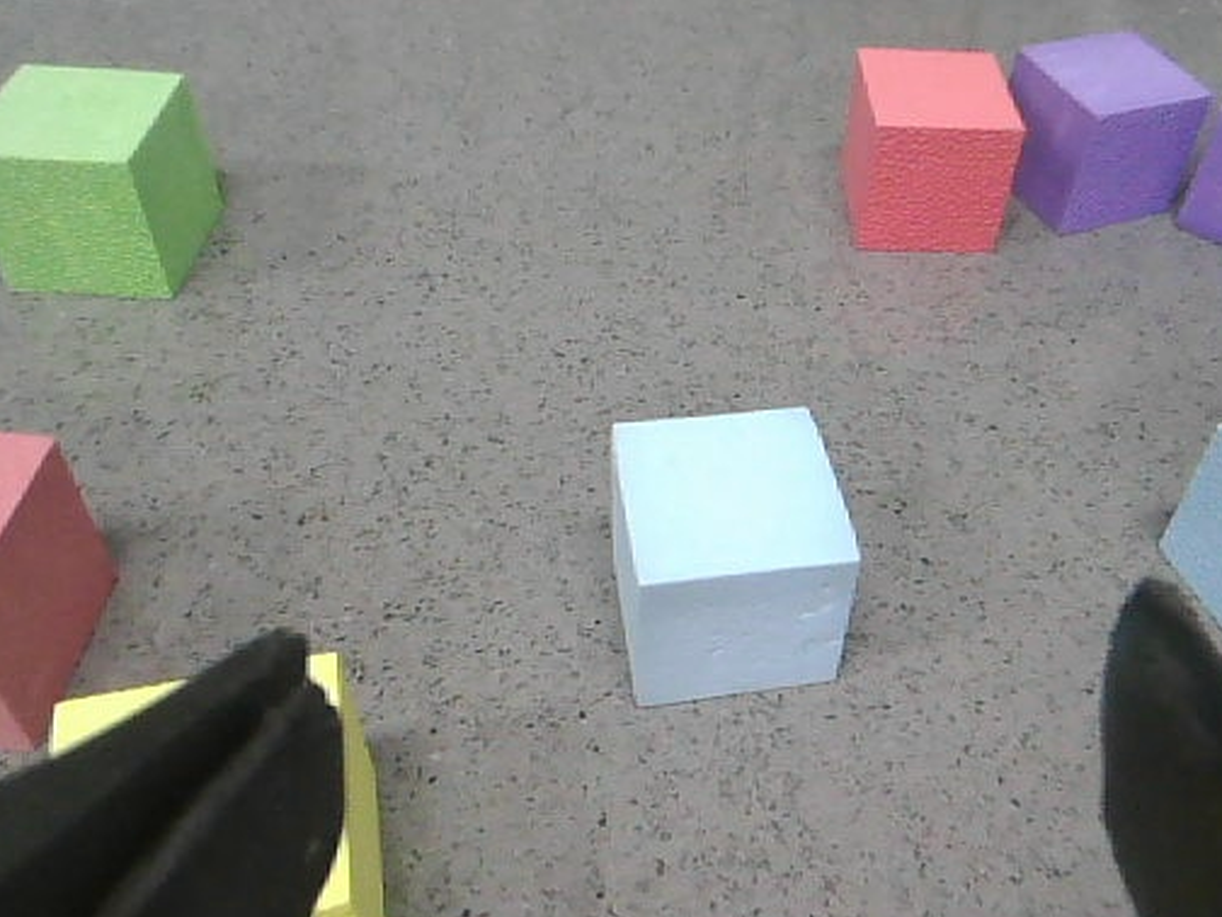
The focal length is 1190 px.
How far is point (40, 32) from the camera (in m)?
0.580
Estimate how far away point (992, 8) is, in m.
0.675
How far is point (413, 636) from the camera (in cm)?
35.7
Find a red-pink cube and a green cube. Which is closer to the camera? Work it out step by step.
Red-pink cube: pixel (932, 149), depth ≈ 47.2 cm
Green cube: pixel (98, 180), depth ≈ 41.3 cm
Compare the depths: 41.3 < 47.2
Answer: green cube
